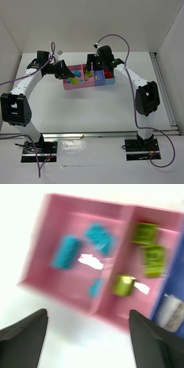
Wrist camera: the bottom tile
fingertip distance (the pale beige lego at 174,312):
16.0 cm
